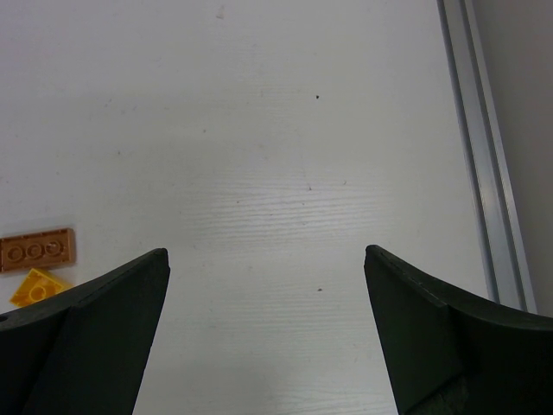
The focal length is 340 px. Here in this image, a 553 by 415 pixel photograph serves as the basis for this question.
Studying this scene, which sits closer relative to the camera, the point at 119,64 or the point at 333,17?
the point at 119,64

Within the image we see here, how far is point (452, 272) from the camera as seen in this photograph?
1.133ft

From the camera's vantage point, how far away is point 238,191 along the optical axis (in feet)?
1.12

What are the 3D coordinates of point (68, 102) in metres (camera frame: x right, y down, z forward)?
(-0.214, -0.110, 0.344)

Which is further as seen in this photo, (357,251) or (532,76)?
(532,76)

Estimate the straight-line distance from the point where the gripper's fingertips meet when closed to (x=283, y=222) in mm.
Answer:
191

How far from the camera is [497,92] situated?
0.42 m

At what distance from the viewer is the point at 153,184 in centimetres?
33.5

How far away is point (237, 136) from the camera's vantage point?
354mm

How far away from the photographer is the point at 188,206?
13.13 inches

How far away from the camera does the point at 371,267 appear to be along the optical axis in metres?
0.14

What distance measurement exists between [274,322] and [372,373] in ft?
0.34

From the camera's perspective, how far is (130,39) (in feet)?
1.20

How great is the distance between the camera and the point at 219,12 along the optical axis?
38.5cm

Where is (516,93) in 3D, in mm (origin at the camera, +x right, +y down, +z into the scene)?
(280, -137, 397)

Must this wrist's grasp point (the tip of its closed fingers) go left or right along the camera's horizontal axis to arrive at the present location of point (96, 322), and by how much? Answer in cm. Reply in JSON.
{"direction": "left", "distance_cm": 4.4}

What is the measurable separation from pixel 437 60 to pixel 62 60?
1.370ft

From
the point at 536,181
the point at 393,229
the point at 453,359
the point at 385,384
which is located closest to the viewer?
the point at 453,359

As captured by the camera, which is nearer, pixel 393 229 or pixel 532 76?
pixel 393 229

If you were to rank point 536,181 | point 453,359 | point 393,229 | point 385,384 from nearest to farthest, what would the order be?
point 453,359 < point 385,384 < point 393,229 < point 536,181

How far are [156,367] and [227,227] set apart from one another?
0.455 feet

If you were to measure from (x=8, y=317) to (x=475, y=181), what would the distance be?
1.356ft

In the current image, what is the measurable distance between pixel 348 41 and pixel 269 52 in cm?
9.5

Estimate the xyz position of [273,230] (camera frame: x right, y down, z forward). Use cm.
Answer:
(-0.5, 2.0, 33.7)

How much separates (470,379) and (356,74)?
0.37 meters

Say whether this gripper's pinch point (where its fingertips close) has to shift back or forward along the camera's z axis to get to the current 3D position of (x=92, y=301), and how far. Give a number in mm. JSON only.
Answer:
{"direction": "back", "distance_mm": 59}

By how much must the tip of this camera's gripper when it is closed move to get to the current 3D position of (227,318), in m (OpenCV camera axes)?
(-0.041, 0.081, 0.165)
